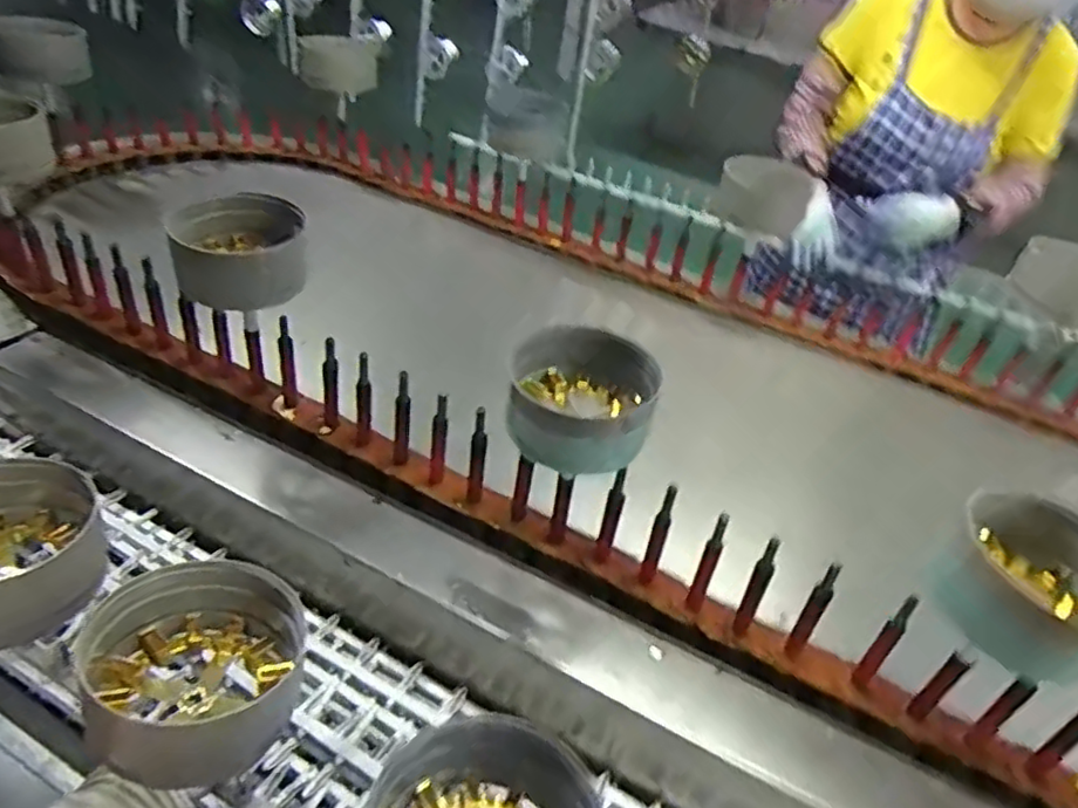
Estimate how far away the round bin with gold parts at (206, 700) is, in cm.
50.6
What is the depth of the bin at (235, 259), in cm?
79.7
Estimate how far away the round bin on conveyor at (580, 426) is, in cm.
67.0
